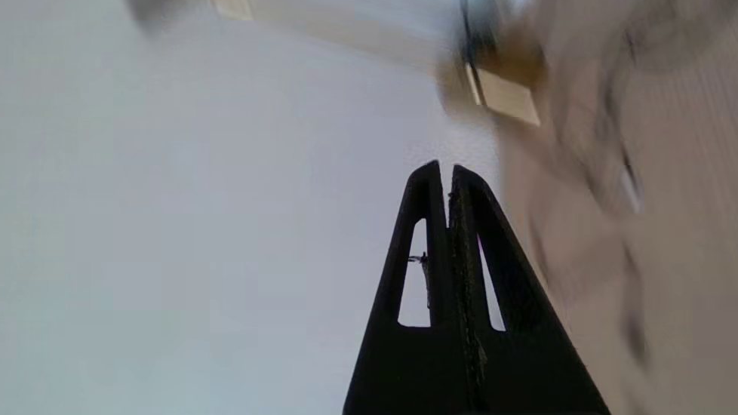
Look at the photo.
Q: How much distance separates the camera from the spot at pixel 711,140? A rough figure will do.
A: 37 centimetres.
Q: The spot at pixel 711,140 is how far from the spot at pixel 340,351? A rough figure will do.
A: 39 centimetres.
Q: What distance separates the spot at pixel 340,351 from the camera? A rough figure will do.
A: 51 centimetres.
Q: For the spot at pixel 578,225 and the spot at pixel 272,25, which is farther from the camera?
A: The spot at pixel 272,25.
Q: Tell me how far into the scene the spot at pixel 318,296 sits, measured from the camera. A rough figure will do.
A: 52 centimetres.
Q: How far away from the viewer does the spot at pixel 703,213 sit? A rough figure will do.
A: 37 centimetres.
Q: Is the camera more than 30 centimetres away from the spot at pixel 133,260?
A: Yes.
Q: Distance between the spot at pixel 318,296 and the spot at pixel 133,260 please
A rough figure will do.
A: 18 centimetres.
